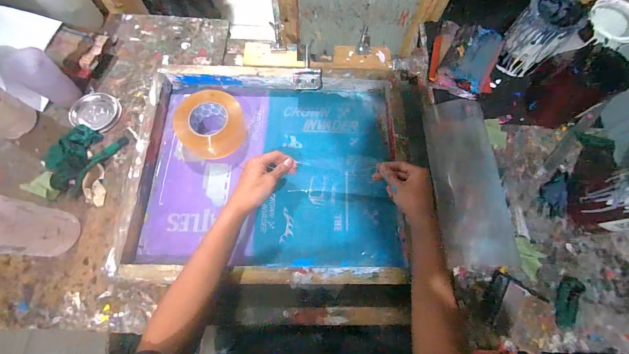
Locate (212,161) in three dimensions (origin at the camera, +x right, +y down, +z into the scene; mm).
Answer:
(-215, -32, 577)

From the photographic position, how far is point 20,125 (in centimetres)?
55.9

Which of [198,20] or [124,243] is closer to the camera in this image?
[124,243]

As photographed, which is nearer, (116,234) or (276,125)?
(116,234)

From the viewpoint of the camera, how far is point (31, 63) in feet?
1.78

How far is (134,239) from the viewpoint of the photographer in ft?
1.67

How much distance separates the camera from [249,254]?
1.698 feet

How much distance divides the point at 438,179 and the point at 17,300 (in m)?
0.80

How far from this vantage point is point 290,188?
557 millimetres

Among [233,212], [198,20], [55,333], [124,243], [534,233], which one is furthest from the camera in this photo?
[55,333]

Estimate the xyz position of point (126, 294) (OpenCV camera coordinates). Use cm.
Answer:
(-33.7, 21.1, 49.2)

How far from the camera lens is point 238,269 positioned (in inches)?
18.48

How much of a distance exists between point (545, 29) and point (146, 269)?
883 mm

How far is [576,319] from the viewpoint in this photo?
1.592 feet

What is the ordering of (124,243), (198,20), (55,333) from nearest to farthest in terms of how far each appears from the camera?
(124,243) < (198,20) < (55,333)

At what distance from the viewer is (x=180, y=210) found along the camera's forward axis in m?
0.54

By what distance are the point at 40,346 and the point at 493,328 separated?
143.9 centimetres

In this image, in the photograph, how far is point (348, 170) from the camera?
564mm

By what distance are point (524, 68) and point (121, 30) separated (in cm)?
96.3

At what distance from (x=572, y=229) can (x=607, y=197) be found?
0.288ft

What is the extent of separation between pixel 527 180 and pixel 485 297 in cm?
26.5

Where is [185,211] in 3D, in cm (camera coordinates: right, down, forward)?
(-25.5, 6.7, 54.1)

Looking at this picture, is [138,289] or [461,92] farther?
[461,92]
